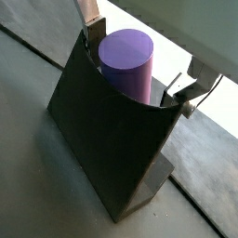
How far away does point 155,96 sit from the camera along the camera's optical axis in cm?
43.6

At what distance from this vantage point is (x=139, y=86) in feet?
0.414

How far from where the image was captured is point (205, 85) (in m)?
0.086

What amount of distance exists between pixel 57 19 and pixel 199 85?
1.298ft

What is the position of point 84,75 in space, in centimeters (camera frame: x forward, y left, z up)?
(14.0, 3.1, 3.2)

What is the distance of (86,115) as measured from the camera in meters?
0.130

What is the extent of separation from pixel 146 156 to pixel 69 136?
77 millimetres

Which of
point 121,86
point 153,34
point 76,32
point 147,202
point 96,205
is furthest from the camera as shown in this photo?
point 153,34

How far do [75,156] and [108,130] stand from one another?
38 mm

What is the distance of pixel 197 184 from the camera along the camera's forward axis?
28.5 centimetres

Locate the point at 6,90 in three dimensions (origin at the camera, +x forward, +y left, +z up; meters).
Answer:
(0.132, 0.101, 0.020)

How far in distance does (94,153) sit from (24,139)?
0.051 metres

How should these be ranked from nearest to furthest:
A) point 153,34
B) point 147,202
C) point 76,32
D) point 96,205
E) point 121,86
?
point 96,205 → point 121,86 → point 147,202 → point 76,32 → point 153,34

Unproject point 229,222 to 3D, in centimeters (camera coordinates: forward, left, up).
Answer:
(24.9, -19.4, -13.2)

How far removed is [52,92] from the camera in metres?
0.212

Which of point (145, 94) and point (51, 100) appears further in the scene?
point (51, 100)

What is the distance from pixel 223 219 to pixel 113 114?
26.8 centimetres

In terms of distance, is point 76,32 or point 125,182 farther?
point 76,32

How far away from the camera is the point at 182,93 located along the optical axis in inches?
3.83

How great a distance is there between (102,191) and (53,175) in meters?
0.037

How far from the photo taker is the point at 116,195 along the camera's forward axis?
105 mm

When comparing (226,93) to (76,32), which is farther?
(226,93)

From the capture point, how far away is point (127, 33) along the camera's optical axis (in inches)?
5.55
